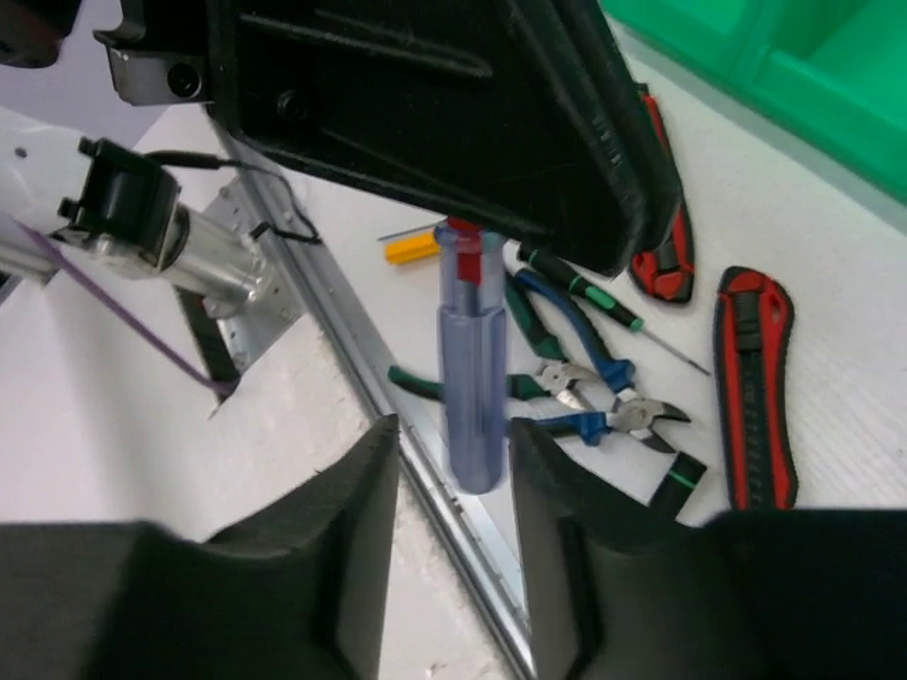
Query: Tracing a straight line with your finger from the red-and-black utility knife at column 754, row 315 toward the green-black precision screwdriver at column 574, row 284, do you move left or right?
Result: left
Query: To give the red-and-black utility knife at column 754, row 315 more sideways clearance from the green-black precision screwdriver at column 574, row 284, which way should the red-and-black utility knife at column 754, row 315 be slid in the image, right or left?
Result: right
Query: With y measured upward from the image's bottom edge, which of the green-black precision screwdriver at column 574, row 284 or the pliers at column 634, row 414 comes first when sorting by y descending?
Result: the green-black precision screwdriver
